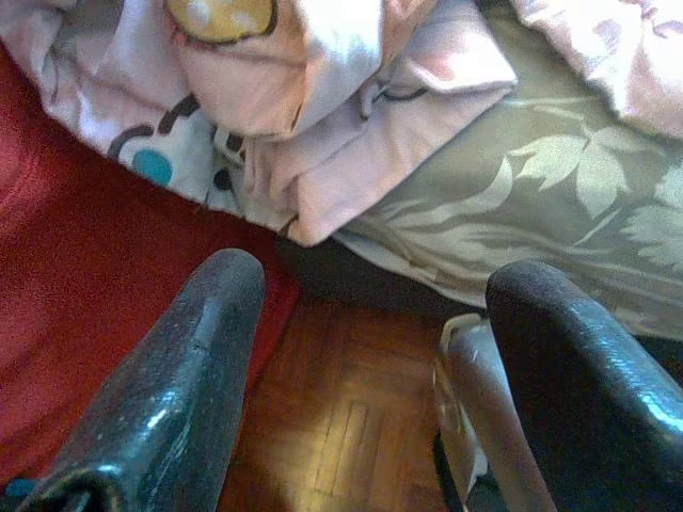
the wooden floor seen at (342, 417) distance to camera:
61.6 centimeters
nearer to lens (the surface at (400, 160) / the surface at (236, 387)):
The surface at (236, 387)
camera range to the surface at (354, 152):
28.0 centimeters
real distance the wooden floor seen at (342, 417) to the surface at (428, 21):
52.0 centimeters
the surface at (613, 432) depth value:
6.0 centimeters
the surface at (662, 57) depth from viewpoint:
24.1 centimeters
